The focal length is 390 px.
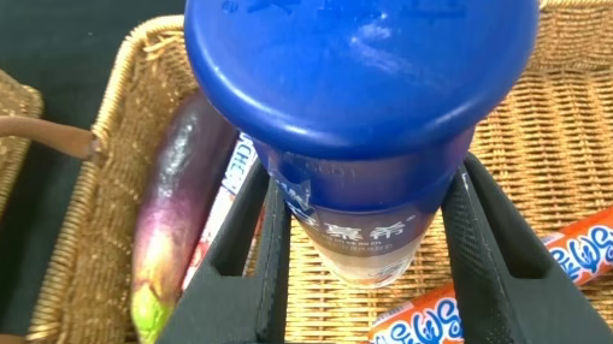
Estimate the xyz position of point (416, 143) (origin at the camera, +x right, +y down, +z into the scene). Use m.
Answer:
(0.015, -0.004, 0.052)

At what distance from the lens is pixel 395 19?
0.180 ft

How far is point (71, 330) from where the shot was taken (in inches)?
7.93

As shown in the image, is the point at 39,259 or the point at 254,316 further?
the point at 39,259

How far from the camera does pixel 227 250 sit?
0.09 meters

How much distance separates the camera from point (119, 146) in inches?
9.67

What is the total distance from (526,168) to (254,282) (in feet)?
0.76

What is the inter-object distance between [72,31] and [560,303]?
0.43m

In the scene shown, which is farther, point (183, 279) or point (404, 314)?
point (183, 279)

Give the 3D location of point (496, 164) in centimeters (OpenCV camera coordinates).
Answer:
(12.7, -0.5, 25.2)

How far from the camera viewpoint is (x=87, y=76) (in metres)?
0.34

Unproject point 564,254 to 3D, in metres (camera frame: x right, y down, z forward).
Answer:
(0.135, 0.043, 0.194)

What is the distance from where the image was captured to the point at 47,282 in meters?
0.20

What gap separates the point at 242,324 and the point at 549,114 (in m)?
0.27

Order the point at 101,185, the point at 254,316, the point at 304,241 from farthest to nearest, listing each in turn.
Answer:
the point at 304,241, the point at 101,185, the point at 254,316

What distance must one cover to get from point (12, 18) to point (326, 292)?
39.8 cm

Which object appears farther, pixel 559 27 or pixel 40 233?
pixel 40 233

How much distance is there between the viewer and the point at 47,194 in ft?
1.01

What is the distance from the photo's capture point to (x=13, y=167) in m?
0.32

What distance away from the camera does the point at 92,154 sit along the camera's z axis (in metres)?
0.23

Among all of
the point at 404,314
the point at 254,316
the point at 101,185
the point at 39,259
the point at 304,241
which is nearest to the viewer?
the point at 254,316

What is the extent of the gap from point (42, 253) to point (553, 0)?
37.9 centimetres

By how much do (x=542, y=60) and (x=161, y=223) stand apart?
0.28 meters
